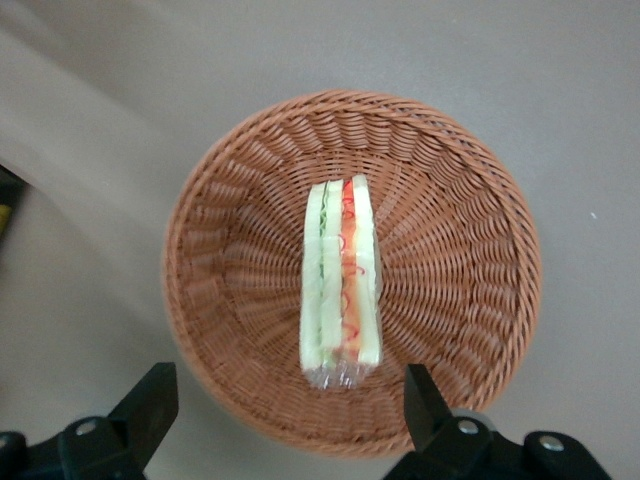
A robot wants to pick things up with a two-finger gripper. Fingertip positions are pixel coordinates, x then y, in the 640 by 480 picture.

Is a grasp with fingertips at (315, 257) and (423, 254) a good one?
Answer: No

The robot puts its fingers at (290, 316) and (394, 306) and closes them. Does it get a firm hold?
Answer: Yes

